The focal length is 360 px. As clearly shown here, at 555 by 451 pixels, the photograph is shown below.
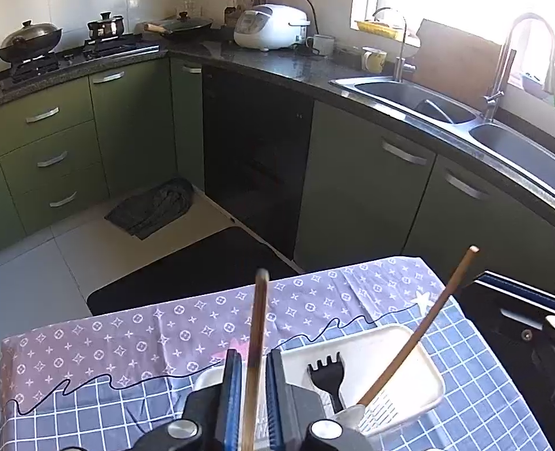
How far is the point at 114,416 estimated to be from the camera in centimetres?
28.9

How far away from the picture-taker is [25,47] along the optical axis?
110.1 cm

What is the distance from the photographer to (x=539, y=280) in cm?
65.3

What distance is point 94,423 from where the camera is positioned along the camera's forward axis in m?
0.279

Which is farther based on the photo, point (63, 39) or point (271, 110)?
point (63, 39)

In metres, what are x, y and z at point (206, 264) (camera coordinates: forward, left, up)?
(1.477, 0.299, -0.164)

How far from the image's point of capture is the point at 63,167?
1.401 m

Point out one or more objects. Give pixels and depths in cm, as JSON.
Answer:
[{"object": "white tray", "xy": [421, 375], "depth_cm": 19.3}]

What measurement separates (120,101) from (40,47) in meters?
0.484

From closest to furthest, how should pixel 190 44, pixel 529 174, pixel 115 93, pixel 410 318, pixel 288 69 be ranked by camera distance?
pixel 410 318
pixel 529 174
pixel 288 69
pixel 115 93
pixel 190 44

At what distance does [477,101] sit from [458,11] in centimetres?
41.4

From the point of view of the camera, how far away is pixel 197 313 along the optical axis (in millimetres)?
406

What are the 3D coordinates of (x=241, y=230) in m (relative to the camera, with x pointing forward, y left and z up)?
(1.675, 0.170, -0.021)

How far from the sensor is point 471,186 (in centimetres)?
73.5

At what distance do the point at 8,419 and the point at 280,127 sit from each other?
1092mm

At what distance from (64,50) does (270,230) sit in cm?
149.6

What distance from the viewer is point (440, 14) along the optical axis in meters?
1.143

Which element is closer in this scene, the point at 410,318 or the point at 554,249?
the point at 410,318
